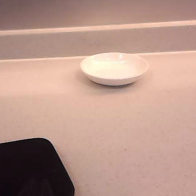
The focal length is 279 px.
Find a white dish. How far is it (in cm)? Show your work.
Pixel: (114, 68)
Endpoints: (81, 69), (148, 69)
Size in pixels = 148 - 81 = 67 px
Physical size: about 9.7 cm
Depth = focal length * physical size / size in pixels = 279 * 9.7 / 67 = 40.4 cm
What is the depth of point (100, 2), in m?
0.49
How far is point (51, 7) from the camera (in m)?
0.50
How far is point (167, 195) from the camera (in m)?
0.22
